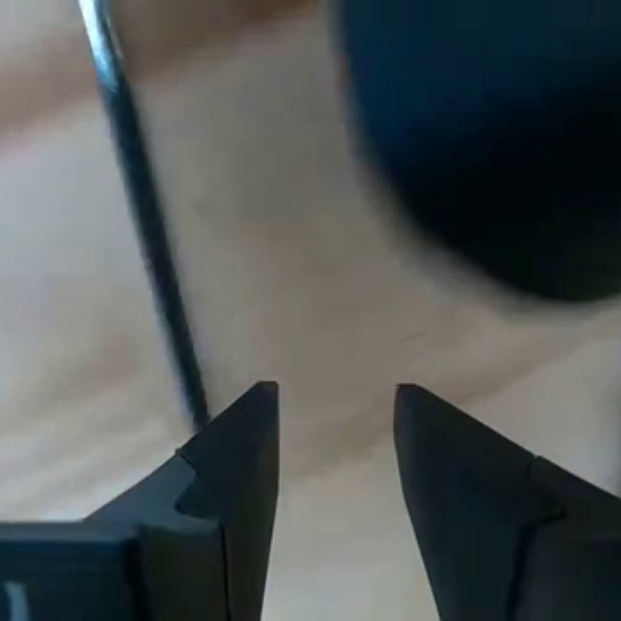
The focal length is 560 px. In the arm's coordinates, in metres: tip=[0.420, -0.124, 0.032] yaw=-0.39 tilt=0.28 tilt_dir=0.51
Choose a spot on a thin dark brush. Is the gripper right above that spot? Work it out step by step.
Thin dark brush: pixel (144, 218)
Where the gripper would land: (319, 382)
Gap right in the picture ~ -0.039 m
Gap up in the picture ~ 0.038 m
Picture right, in the arm's axes = (cos(yaw), sin(yaw)) = (cos(-0.39), sin(-0.39)) = (0.925, -0.380)
Picture up, in the arm's axes = (-sin(yaw), cos(yaw)) = (0.380, 0.925)
Move = gap right * picture right + gap up * picture up = -0.039 * (0.925, -0.380) + 0.038 * (0.380, 0.925) = (-0.022, 0.050) m
New position = tip + move = (0.420, -0.124) + (-0.022, 0.050) = (0.398, -0.074) m
Length of the move = sqrt((-0.022)**2 + 0.050**2) = 0.055 m
Lined up (within 0.02 m)? 0.055 >= 0.02, so no
